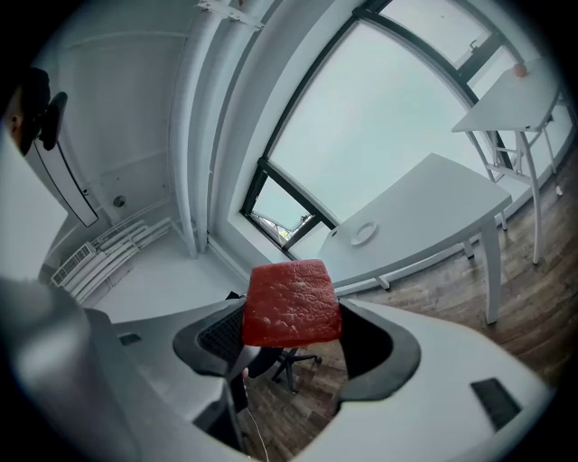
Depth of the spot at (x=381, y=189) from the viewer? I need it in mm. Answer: Looks like 1021 millimeters.
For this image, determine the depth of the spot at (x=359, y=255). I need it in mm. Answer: It's roughly 501 millimeters from the lens.
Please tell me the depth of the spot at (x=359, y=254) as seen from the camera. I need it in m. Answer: The camera is 0.509 meters from the spot at (x=359, y=254).
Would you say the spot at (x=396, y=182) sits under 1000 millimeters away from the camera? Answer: Yes.
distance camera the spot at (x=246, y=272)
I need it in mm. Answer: Its depth is about 2190 millimeters.
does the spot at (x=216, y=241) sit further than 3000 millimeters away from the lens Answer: No.
